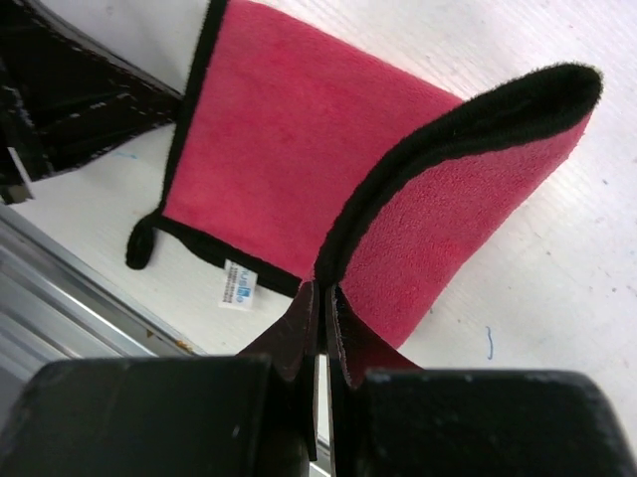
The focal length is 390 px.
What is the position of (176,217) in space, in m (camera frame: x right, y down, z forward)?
(-0.092, -0.017, 0.239)

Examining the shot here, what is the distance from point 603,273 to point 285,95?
0.697 ft

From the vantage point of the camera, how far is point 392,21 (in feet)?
0.672

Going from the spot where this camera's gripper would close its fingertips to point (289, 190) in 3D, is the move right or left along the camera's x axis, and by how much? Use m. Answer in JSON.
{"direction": "left", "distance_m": 0.020}

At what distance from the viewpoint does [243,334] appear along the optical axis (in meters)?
0.270

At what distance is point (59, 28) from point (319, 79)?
0.116m

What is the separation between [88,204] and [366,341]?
238mm

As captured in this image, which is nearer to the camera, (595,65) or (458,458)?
(458,458)

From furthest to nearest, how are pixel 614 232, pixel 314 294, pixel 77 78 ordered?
pixel 614 232 > pixel 77 78 > pixel 314 294

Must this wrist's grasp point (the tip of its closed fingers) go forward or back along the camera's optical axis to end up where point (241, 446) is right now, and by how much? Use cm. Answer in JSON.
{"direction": "back", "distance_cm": 11.7}

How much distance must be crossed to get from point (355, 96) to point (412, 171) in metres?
0.087

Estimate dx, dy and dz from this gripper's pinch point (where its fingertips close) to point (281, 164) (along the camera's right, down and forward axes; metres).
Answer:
(-0.024, -0.064, 0.073)

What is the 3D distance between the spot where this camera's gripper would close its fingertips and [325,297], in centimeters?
2.0

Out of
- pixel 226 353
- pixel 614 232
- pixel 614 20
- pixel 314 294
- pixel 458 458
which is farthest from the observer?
pixel 226 353

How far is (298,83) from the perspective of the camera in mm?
209

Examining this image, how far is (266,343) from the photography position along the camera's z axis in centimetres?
8.9

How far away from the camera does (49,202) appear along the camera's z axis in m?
0.257

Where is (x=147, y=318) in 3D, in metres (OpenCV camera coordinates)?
(-0.126, 0.052, 0.275)

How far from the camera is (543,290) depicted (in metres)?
0.238

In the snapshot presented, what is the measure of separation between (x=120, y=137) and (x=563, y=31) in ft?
0.763

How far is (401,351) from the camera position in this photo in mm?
260

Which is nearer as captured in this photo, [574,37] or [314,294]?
[314,294]

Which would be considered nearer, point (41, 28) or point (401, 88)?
point (41, 28)

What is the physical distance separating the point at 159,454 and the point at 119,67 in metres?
0.198

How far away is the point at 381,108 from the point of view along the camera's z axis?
0.687 ft

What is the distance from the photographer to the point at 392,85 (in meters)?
0.206

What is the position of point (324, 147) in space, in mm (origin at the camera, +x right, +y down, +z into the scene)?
(-1, -54, 217)
